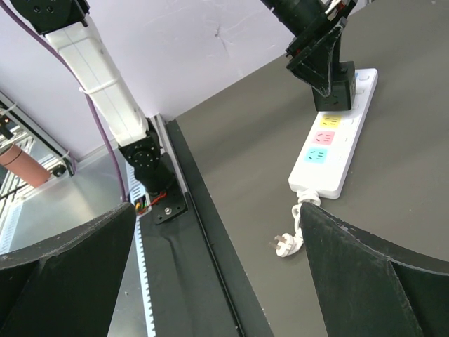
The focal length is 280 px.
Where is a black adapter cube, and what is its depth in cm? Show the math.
Pixel: (340, 100)
Opposite edges: (333, 72), (335, 110)
Size in the image = sqrt((335 - 333)^2 + (110 - 72)^2) = 38 px
Physical size: about 6.5 cm
Distance = focal length * physical size / size in the image = 280 * 6.5 / 38 = 47.9 cm
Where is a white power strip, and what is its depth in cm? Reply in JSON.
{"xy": [320, 170], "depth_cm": 43.3}
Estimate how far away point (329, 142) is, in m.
0.46
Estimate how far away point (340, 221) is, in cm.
11.4
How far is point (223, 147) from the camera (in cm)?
61.1
